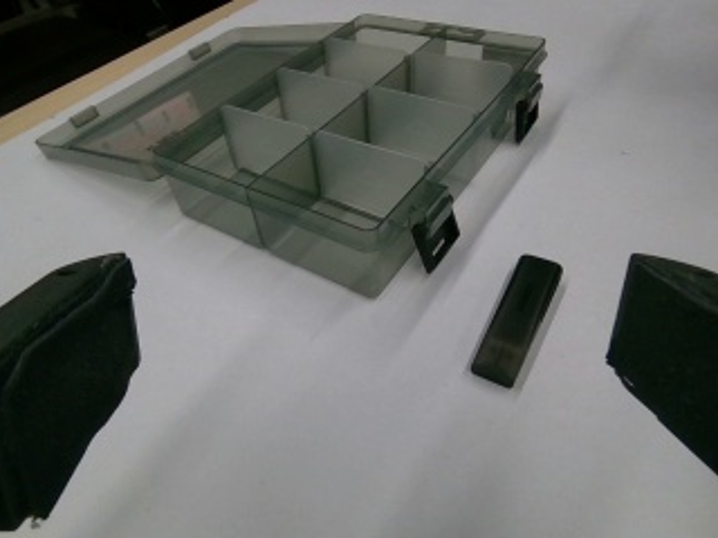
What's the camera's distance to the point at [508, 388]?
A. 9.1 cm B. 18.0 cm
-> B. 18.0 cm
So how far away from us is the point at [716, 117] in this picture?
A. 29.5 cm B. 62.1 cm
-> A. 29.5 cm
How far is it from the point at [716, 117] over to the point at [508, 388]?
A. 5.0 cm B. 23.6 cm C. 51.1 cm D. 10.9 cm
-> B. 23.6 cm
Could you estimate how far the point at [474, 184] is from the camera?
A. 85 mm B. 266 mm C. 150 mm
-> B. 266 mm
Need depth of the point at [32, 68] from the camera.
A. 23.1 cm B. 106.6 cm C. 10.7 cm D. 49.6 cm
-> B. 106.6 cm
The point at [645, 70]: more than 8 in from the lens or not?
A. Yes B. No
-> A. Yes
